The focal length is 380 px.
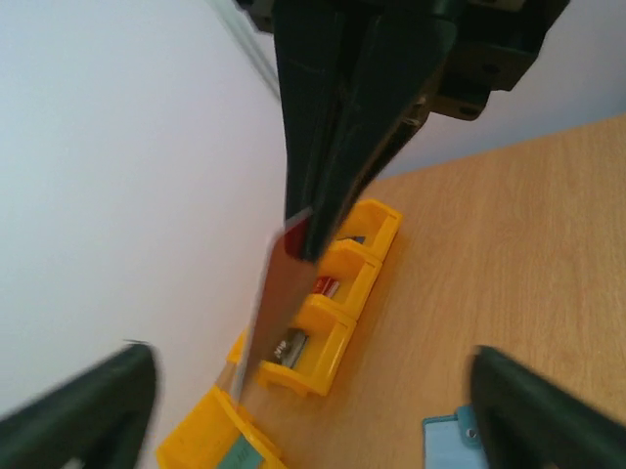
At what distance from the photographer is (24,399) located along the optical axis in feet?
1.654

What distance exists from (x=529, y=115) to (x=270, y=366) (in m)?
0.654

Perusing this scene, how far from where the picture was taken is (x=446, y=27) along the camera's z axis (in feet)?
0.318

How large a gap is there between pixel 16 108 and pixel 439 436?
2.269 feet

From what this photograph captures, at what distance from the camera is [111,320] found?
593 millimetres

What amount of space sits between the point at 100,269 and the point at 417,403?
497 millimetres

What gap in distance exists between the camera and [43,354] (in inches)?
20.66

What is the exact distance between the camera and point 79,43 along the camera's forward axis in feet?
2.018

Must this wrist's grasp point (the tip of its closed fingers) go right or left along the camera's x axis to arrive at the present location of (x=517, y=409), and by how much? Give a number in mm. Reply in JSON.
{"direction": "right", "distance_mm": 41}

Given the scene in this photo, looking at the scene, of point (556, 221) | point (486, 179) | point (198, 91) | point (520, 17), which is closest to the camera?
point (520, 17)

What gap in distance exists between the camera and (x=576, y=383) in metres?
0.371

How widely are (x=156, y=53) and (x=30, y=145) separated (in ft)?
0.962

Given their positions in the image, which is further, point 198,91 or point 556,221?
point 198,91

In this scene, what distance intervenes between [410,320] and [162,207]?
461 millimetres

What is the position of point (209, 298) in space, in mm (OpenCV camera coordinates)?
(-190, 127, 726)

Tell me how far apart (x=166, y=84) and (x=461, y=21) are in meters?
0.719

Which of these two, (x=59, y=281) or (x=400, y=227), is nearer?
(x=59, y=281)

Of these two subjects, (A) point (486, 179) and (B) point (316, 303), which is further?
(A) point (486, 179)

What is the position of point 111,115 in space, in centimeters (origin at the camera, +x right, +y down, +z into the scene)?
(-33.3, -19.4, 63.6)

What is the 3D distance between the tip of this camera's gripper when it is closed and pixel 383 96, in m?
0.075

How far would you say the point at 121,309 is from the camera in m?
0.608

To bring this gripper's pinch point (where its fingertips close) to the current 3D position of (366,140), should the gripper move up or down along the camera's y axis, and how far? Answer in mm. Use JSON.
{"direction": "up", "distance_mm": 60}

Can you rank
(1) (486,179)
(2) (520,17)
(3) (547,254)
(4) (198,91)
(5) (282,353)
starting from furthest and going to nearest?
(4) (198,91)
(1) (486,179)
(5) (282,353)
(3) (547,254)
(2) (520,17)

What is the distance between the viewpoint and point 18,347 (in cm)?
50.5

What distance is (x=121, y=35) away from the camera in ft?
2.192

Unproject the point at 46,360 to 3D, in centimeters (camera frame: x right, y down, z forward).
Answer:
(-36.6, 17.9, 52.7)

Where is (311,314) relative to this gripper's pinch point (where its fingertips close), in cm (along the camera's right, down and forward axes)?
(0.2, 9.5, 50.2)
